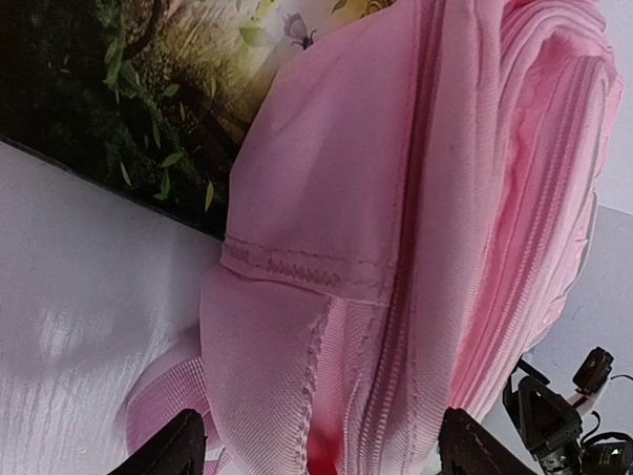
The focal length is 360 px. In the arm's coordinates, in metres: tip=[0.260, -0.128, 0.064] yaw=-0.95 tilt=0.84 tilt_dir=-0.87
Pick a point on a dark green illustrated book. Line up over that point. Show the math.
Dark green illustrated book: pixel (126, 95)
Where the gripper would land: (328, 426)
Error right in the picture ≈ -0.021 m
Error up in the picture ≈ 0.090 m
Picture right, in the arm's axes = (cos(yaw), sin(yaw)) = (cos(-0.95), sin(-0.95)) = (0.582, -0.813)
Picture up, in the arm's axes = (-sin(yaw), cos(yaw)) = (0.813, 0.582)
Move = error right × picture right + error up × picture up = -0.021 × (0.582, -0.813) + 0.090 × (0.813, 0.582) = (0.061, 0.069) m
Target = tip + move = (0.260, -0.128) + (0.061, 0.069) = (0.321, -0.059) m
Length of the move = √(0.061² + 0.069²) = 0.092 m
Already lined up (within 0.02 m)? 0.092 ≥ 0.02, so no
